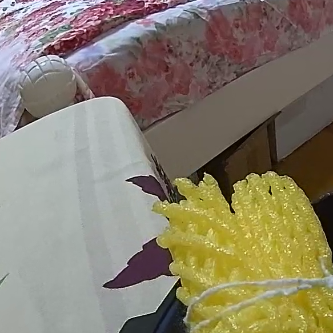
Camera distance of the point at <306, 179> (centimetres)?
105.6 centimetres
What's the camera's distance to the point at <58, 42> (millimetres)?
581 millimetres
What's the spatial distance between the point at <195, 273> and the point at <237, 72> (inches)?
29.8 inches
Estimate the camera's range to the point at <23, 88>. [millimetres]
498 millimetres
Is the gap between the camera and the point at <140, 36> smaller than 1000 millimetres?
yep
